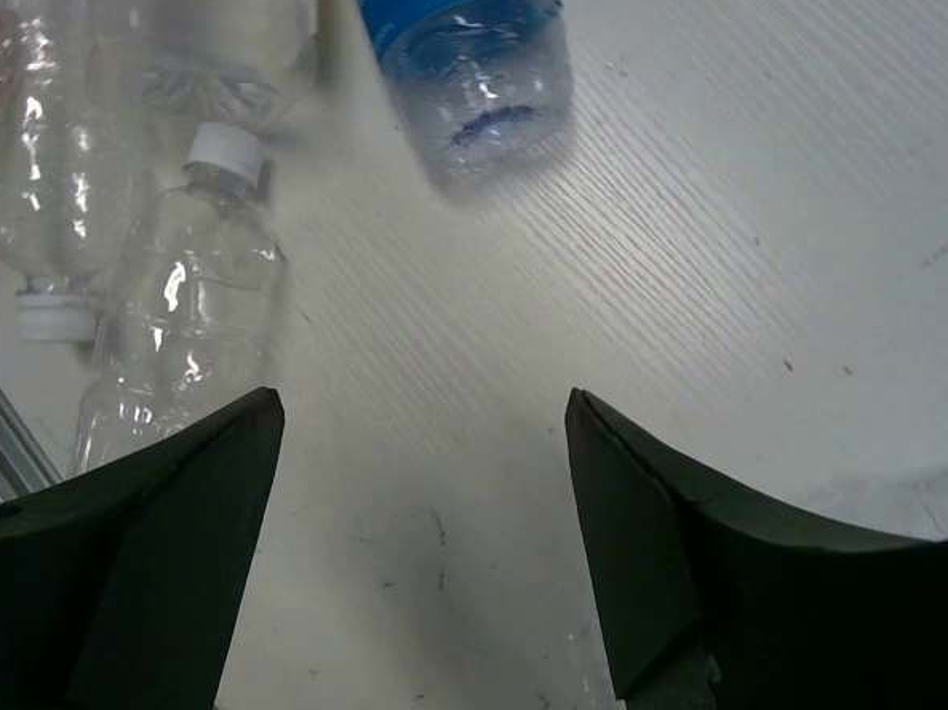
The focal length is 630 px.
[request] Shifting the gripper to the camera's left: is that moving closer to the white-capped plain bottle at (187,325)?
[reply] yes
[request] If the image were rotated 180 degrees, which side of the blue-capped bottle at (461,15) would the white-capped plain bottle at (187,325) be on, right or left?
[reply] right
